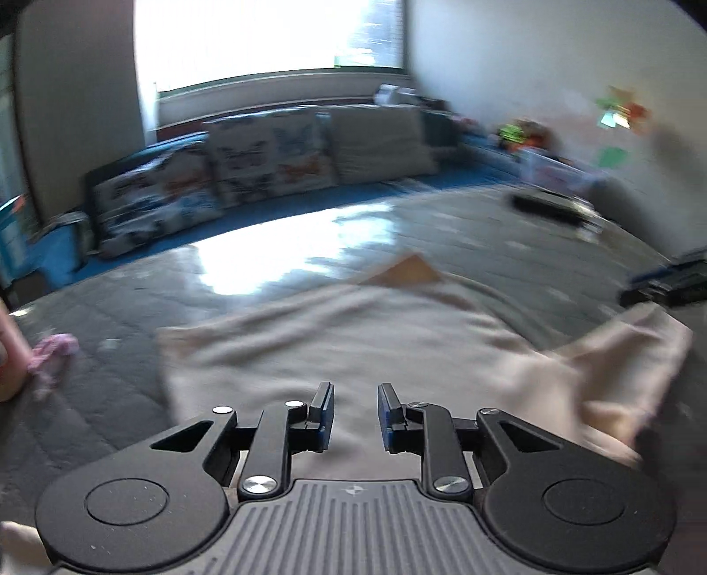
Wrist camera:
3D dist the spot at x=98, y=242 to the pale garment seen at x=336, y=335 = 1521 millimeters
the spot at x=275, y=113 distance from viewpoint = 1409 millimeters
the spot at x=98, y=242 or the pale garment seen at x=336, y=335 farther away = the spot at x=98, y=242
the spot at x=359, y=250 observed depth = 406 millimeters
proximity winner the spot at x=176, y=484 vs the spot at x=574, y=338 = the spot at x=176, y=484
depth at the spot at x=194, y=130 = 1569 millimeters
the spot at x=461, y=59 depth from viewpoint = 1769 millimeters
